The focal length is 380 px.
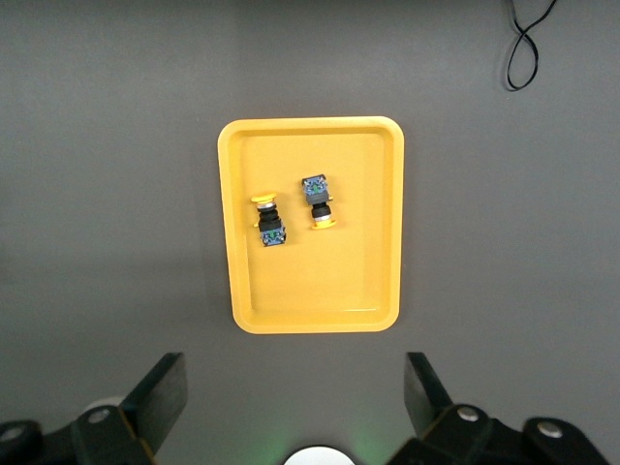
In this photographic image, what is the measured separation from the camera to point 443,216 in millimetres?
586

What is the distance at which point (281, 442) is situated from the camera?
698 mm

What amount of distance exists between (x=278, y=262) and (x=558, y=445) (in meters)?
0.531

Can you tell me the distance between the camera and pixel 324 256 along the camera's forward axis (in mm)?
605

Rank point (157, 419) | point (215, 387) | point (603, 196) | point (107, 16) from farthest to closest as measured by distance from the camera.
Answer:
1. point (215, 387)
2. point (603, 196)
3. point (107, 16)
4. point (157, 419)

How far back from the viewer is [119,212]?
0.594 metres

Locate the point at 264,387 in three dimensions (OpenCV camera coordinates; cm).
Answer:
(-8.6, 27.6, 67.0)

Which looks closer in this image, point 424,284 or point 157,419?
point 157,419

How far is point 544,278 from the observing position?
60.9 cm

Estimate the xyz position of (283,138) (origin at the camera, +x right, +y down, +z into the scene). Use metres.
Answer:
(-0.044, -0.143, 0.558)

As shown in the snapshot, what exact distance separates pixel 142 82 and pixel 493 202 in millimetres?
558

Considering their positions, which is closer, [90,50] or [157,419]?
[157,419]

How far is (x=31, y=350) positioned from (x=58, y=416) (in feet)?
0.457

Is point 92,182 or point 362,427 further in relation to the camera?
point 362,427

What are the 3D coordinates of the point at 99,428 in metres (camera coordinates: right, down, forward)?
(-0.057, 0.052, 0.100)

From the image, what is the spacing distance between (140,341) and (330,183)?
16.85 inches

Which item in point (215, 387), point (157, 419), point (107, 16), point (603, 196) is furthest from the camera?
point (215, 387)

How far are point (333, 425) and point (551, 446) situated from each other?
670 mm

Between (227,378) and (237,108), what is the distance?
458 millimetres

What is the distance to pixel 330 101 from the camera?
0.546 m

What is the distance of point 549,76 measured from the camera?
53.2cm

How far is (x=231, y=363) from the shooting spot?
25.92 inches

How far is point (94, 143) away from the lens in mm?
568
